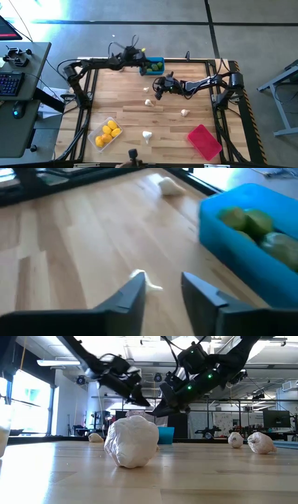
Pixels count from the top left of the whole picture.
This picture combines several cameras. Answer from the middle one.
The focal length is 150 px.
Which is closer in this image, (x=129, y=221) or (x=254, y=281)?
(x=254, y=281)

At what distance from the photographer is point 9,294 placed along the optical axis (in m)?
0.216

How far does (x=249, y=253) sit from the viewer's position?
0.568 feet

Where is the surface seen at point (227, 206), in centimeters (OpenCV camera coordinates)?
(12.9, -7.7, 25.7)

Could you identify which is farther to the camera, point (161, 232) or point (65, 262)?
point (161, 232)

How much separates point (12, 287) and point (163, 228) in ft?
0.855

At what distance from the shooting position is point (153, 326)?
179 millimetres

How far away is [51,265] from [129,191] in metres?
0.256

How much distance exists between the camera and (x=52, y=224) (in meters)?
0.320

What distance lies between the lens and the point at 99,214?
33.5 cm

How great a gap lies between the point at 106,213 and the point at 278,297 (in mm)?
327

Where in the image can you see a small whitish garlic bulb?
[149,284]

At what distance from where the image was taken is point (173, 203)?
0.349 meters

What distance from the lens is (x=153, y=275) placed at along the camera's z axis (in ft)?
0.740

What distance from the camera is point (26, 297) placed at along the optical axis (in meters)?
0.211

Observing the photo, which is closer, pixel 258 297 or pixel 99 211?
pixel 258 297

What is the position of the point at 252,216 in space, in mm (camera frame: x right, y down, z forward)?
(161, -56, 238)

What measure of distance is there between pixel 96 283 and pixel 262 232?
0.863 feet
